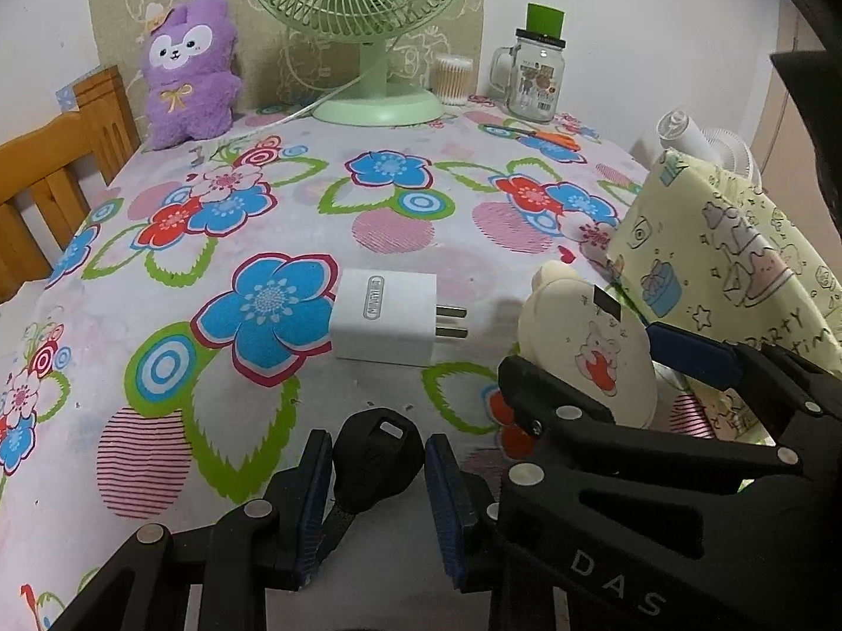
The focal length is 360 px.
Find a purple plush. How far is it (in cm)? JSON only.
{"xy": [191, 84], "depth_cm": 31.1}
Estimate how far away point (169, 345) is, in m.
0.17
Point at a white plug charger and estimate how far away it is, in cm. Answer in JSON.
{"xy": [386, 316], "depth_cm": 15.3}
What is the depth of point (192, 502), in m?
0.13
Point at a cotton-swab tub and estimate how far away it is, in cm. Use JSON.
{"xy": [453, 78], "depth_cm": 40.2}
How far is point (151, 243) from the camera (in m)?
0.23
